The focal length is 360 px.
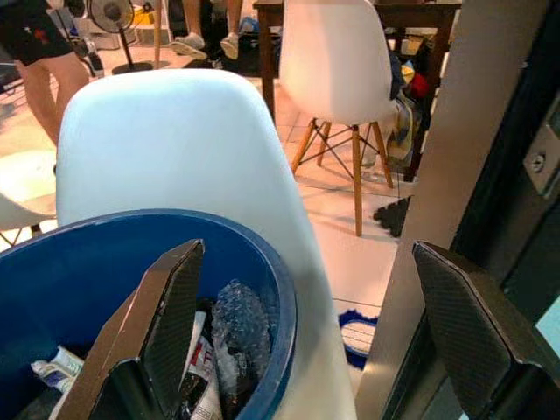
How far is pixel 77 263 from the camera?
39.5 centimetres

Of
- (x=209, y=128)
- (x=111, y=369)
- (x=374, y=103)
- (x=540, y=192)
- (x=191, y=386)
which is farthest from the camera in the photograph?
(x=374, y=103)

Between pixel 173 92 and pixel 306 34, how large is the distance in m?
0.681

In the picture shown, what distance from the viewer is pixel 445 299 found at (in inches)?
3.66

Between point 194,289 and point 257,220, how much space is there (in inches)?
14.42

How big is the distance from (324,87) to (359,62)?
0.128 meters

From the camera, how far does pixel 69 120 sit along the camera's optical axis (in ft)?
1.457

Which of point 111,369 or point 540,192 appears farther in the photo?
point 540,192

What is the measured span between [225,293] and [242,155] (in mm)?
173

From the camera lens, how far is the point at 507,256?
15.3cm

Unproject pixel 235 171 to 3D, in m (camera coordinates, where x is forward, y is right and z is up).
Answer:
(0.454, -0.053, 0.043)

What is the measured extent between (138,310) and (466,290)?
0.075m

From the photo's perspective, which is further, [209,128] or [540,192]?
[209,128]

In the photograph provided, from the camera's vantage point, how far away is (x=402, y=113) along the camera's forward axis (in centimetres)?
109.7

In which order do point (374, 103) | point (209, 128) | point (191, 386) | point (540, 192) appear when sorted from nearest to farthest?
point (540, 192) → point (191, 386) → point (209, 128) → point (374, 103)

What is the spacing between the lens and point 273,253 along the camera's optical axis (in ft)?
1.089

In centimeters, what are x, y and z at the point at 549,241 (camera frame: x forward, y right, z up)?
(13.4, 10.4, -1.4)

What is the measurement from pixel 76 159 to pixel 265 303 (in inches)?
12.29

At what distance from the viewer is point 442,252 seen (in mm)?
102

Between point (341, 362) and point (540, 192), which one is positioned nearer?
point (540, 192)

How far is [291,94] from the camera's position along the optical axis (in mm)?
1148

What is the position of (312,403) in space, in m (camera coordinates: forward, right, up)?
(0.440, 0.045, -0.248)

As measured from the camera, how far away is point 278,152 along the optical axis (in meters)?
0.439
